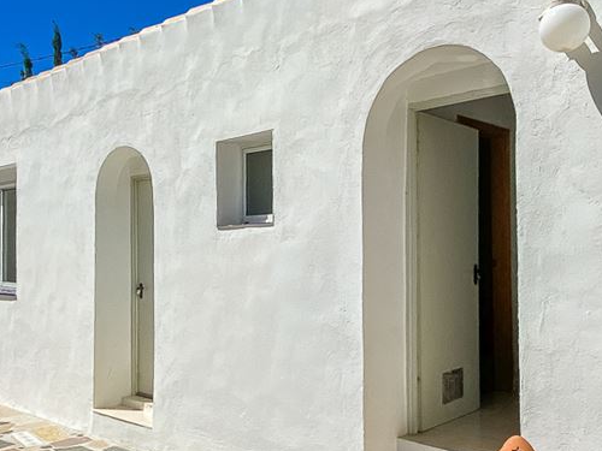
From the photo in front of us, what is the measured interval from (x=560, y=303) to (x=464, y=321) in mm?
2155

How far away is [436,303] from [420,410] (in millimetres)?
898

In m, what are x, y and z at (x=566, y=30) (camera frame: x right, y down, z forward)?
(1.49, -1.10, 4.08)

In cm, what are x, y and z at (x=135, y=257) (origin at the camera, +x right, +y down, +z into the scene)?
(-200, 39, 848)

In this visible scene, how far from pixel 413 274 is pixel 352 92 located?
1.56m

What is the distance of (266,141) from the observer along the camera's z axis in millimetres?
6411

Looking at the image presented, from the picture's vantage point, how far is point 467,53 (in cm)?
507

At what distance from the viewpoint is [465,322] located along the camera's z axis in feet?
21.3

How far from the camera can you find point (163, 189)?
7082 millimetres

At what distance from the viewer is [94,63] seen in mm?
8073

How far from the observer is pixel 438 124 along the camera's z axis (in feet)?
20.1

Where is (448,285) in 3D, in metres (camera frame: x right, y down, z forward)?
(1.27, 0.52, 6.24)

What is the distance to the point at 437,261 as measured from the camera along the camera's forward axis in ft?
20.0

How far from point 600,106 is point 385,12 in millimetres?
1772

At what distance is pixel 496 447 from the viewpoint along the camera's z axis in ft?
17.5

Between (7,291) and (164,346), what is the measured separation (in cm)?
418

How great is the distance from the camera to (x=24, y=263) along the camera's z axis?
9249 millimetres
